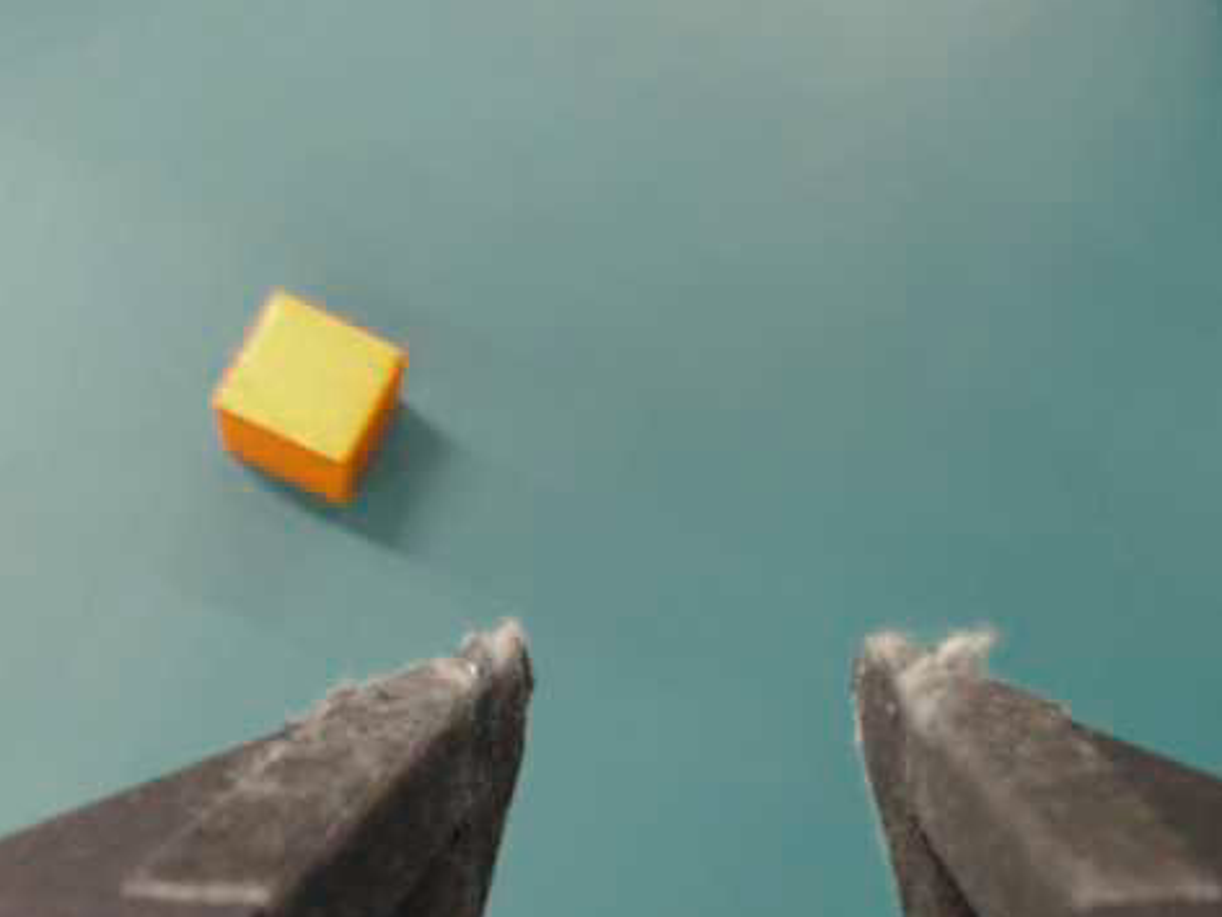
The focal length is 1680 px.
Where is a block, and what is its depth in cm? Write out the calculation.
Pixel: (309, 395)
Opposite edges: (231, 360), (384, 436)
Size in pixels = sqrt((384 - 231)^2 + (436 - 360)^2) = 171 px
True size ≈ 3.1 cm
Depth = focal length * true size / size in pixels = 1680 * 3.1 / 171 = 30.5 cm
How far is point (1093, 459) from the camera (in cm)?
36.5
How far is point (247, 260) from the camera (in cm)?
32.6
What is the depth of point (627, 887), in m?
0.317
